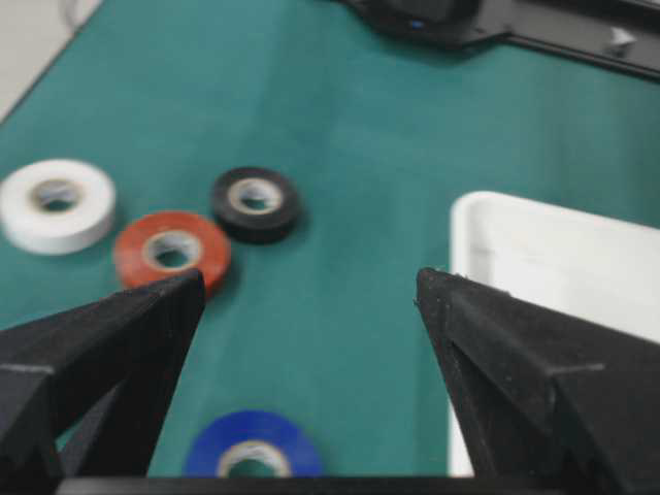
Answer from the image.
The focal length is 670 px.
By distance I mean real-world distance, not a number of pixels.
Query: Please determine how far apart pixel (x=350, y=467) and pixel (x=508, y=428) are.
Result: 11 in.
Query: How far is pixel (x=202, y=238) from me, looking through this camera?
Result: 18 in.
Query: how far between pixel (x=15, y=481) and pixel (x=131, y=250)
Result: 14 in.
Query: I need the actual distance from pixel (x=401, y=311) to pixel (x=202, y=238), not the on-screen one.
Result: 6 in.
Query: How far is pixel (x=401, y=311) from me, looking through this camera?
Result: 18 in.
